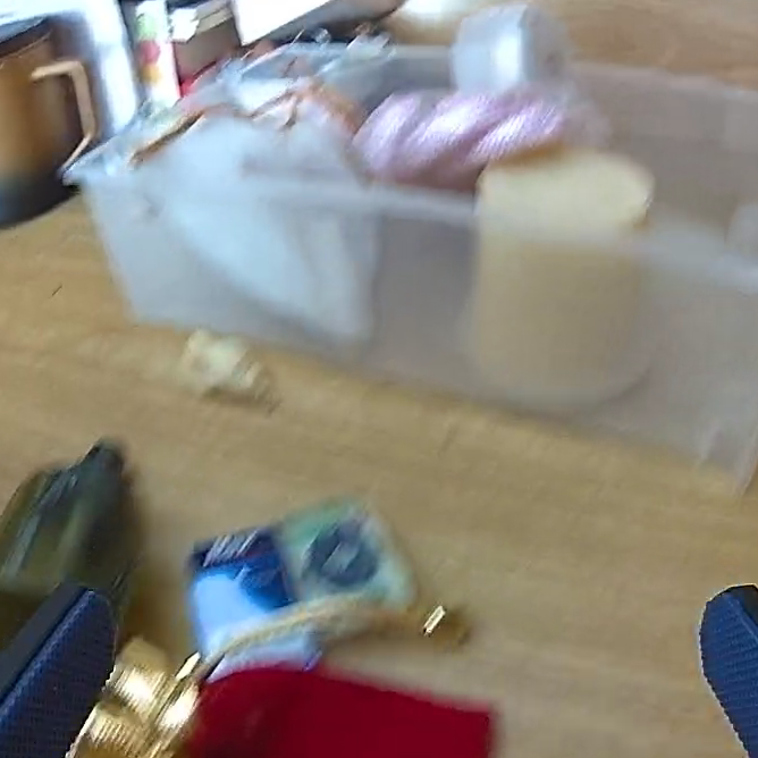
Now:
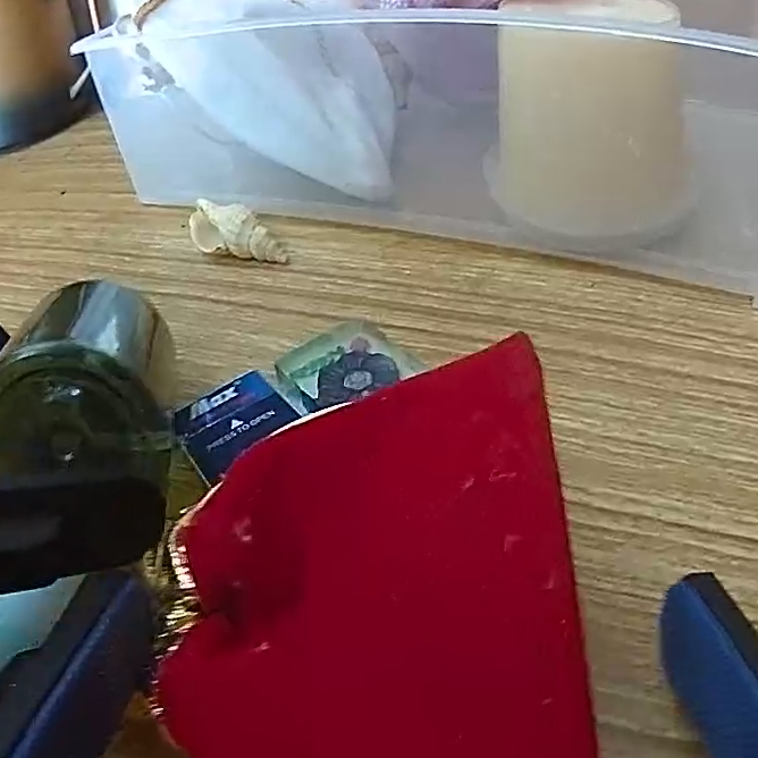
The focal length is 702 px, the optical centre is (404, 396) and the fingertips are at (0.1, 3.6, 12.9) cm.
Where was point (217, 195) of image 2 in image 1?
[209, 323]
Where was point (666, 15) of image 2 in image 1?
[635, 197]
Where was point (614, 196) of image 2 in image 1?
[574, 364]
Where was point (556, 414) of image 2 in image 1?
[513, 574]
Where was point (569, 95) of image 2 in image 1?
[540, 284]
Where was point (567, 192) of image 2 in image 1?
[532, 358]
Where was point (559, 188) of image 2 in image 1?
[525, 355]
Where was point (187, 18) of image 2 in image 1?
[183, 165]
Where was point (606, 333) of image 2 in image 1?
[560, 493]
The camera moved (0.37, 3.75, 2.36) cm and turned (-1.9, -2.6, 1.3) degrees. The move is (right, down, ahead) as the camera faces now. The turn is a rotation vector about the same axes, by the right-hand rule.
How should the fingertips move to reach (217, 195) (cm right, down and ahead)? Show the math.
In image 1: (209, 323)
Lens distortion: too large to triangulate
Depth by eye ≈ 24.8 cm
Right of the camera ≈ -7.0 cm
Down from the camera ≈ -7.5 cm
From the fingertips = (right, down, depth) − fingertips = (-7.0, -7.5, 24.8) − (0.1, 3.6, 12.9) = (-7.1, -11.1, 11.9) cm
Between the fingers? no
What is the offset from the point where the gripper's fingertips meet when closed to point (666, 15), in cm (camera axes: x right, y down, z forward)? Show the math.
In image 1: (635, 197)
Lens distortion: too large to triangulate
Depth by eye ≈ 16.4 cm
Right of the camera ≈ 7.3 cm
Down from the camera ≈ -10.6 cm
From the fingertips = (right, down, depth) − fingertips = (7.3, -10.6, 16.4) − (0.1, 3.6, 12.9) = (7.2, -14.2, 3.5) cm
Between the fingers? no
